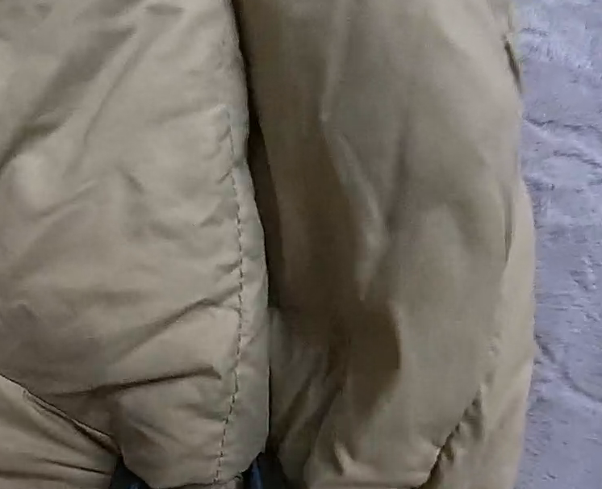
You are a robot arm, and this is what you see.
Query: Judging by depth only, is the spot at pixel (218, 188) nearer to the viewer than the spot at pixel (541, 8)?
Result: Yep.
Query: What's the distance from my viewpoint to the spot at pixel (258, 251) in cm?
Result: About 9.9 cm.
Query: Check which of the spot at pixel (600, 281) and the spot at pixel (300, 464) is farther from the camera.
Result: The spot at pixel (600, 281).
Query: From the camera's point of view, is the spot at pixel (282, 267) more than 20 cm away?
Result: Nope.
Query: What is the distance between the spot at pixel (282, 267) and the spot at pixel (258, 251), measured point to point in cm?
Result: About 0.6 cm.
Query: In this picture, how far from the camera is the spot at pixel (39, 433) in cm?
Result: About 10.1 cm.
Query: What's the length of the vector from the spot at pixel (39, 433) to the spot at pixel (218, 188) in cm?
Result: About 7.2 cm.
